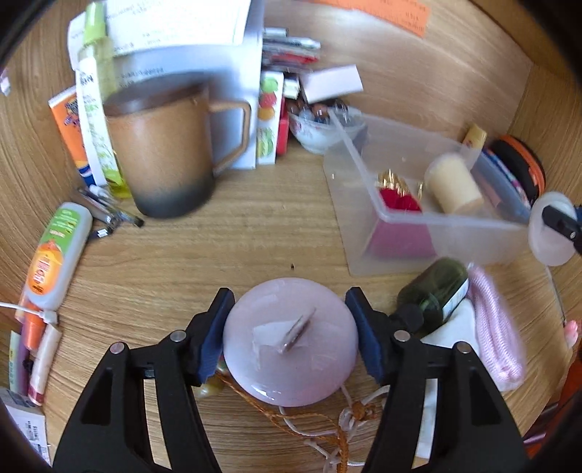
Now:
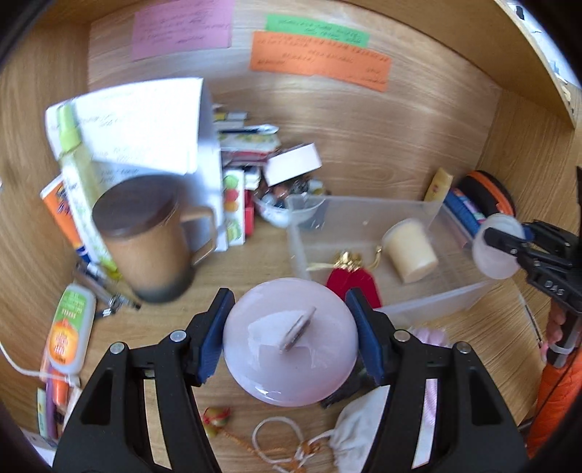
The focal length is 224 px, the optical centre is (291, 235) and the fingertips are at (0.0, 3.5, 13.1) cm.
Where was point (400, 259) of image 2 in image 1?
[444, 192]
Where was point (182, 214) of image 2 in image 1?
[213, 102]
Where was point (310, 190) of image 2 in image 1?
[349, 114]
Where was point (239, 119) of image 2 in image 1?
[279, 33]
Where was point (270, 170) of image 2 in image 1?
[309, 87]
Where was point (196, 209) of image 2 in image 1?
[230, 100]
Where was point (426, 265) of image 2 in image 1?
[472, 202]
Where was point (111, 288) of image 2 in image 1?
[112, 206]
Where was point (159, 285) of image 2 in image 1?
[171, 191]
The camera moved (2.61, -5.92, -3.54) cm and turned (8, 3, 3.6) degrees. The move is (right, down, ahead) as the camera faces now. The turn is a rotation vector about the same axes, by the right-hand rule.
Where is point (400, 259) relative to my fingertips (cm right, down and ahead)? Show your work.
Match in image 1: (444, 192)
Lens distortion: too large to triangulate
Depth by eye ~ 25.6 cm
Right of the camera ~ 13.7 cm
Down from the camera ~ 2.9 cm
Offset = (right, down, depth) - fingertips = (13.7, 2.9, 25.6) - (0.0, 3.5, 13.1) = (13.7, -0.6, 12.5) cm
Would the fingertips close on that exact spot? no
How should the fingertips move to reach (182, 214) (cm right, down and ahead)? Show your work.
Match in image 1: (213, 102)
Lens distortion: too large to triangulate
Depth by eye ~ 19.3 cm
Right of the camera ~ -10.2 cm
Down from the camera ~ -2.0 cm
Offset = (right, down, depth) - fingertips = (-10.2, -2.0, 19.3) - (0.0, 3.5, 13.1) = (-10.2, -5.5, 6.2) cm
Would the fingertips close on that exact spot? no
